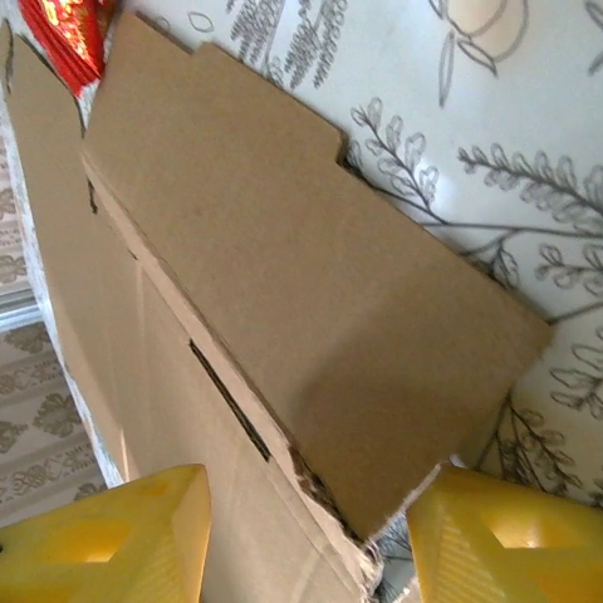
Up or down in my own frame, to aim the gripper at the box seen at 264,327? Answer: Up
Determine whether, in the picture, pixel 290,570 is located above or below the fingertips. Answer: Below
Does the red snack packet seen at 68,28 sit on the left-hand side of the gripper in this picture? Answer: Yes
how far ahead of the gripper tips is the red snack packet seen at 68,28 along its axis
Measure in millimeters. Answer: 99mm
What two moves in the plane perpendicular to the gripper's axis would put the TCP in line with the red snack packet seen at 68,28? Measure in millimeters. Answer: Left 71mm, up 84mm
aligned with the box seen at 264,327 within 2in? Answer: Yes
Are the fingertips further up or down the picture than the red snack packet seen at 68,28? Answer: Down
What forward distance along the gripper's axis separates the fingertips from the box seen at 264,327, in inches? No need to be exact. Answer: 1in
